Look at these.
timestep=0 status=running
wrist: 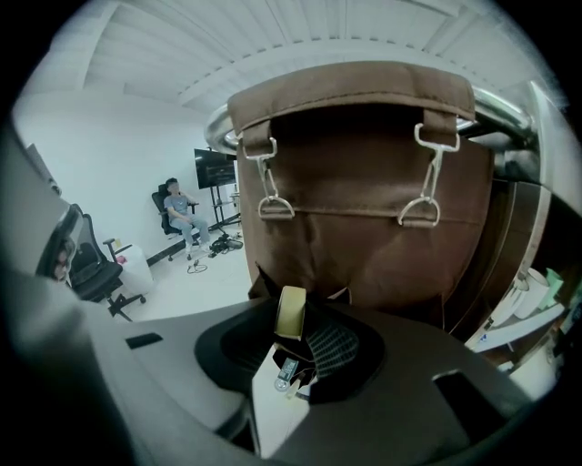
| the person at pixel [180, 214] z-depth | 1.8 m |
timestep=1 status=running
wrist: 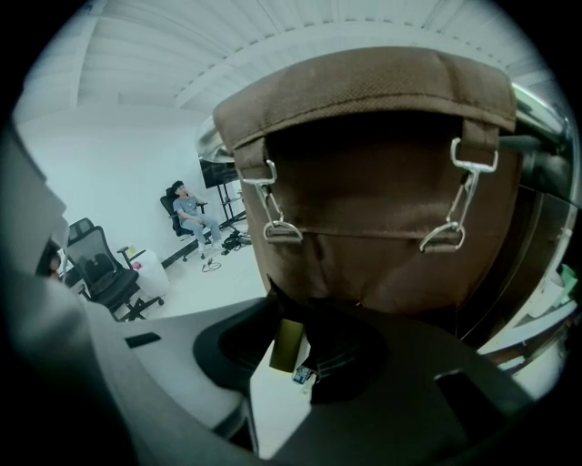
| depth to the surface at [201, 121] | 2.2 m |
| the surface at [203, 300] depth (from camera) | 1.3 m |
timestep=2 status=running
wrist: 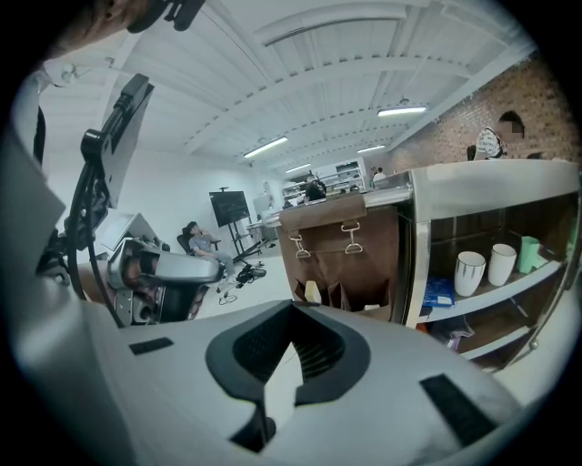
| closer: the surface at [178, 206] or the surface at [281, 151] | the surface at [178, 206] |
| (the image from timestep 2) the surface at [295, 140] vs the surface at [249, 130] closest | the surface at [249, 130] |
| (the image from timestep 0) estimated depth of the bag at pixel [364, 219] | 0.1 m |
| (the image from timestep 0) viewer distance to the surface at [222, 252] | 2.1 m |
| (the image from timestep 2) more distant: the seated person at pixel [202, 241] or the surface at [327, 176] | the surface at [327, 176] |
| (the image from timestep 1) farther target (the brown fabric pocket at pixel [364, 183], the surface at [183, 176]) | the surface at [183, 176] |
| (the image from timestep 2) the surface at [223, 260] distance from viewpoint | 2.3 m |
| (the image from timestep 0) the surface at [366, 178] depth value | 0.1 m |
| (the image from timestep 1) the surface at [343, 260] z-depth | 0.1 m |
